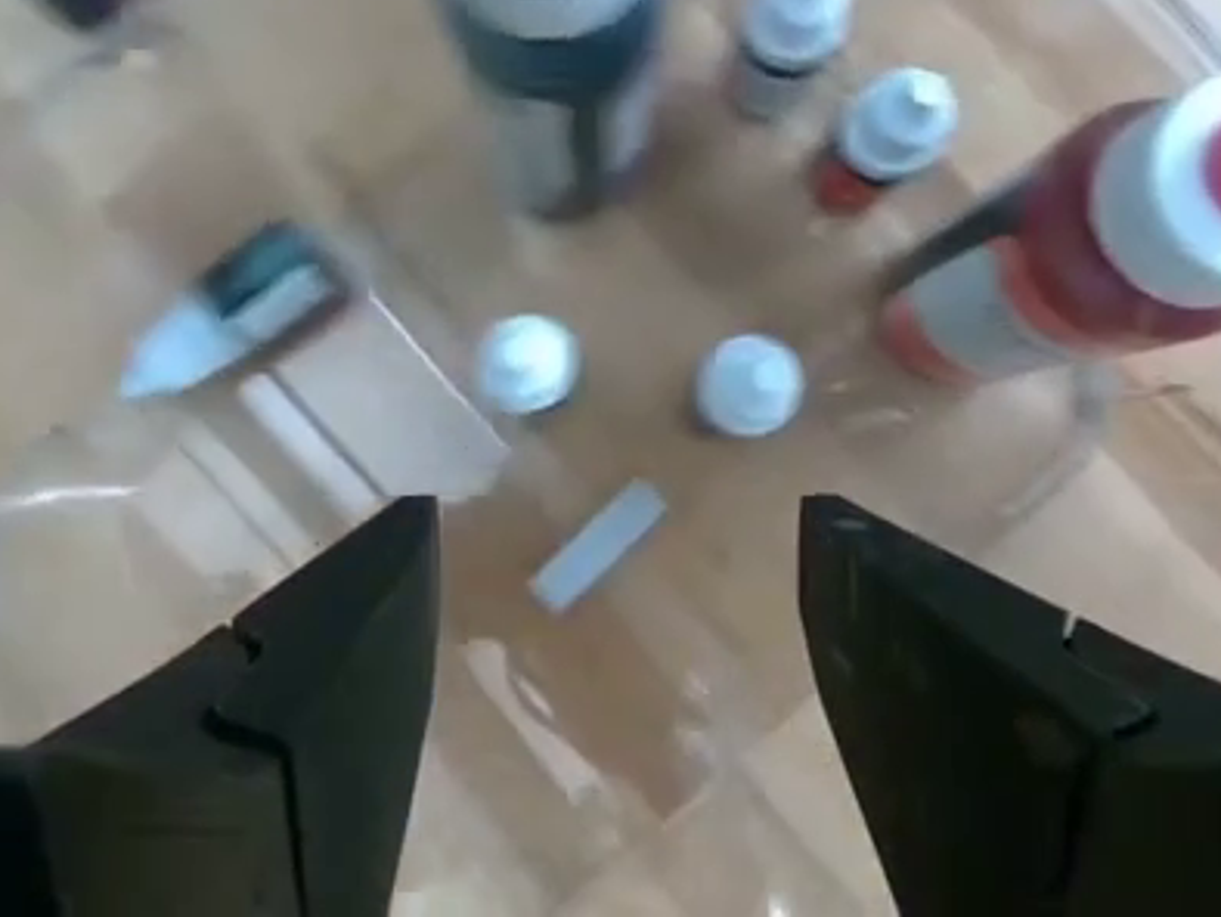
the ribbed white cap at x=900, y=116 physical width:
22 mm.
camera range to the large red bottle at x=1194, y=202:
122 mm.
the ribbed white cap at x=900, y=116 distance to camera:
182 mm.
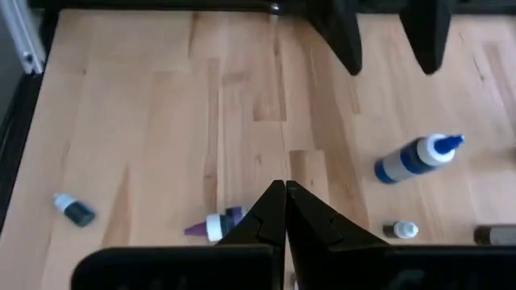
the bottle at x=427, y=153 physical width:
34 mm.
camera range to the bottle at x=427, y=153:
240 mm.
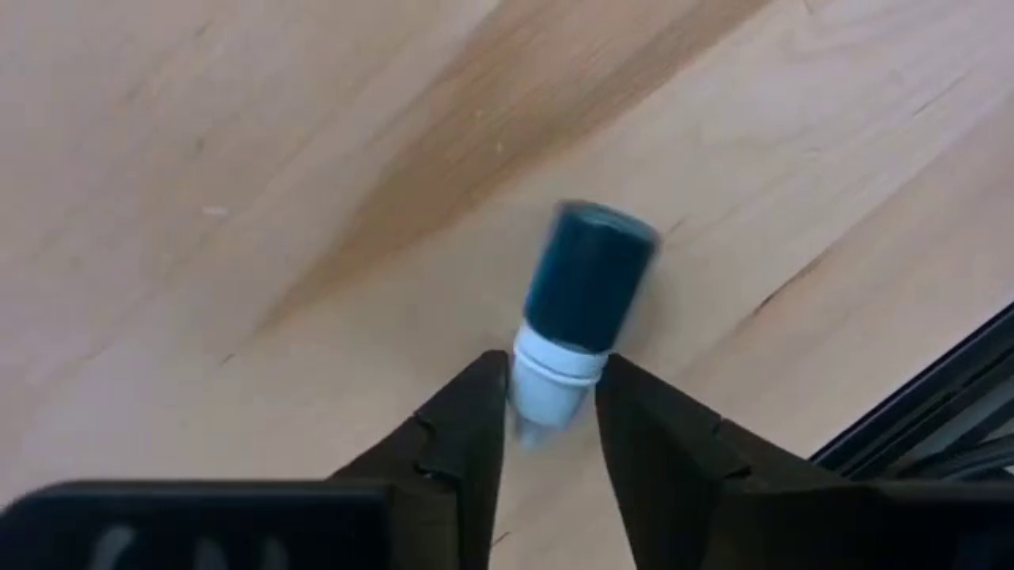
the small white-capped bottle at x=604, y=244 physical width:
16 mm.
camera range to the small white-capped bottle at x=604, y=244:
78 mm.
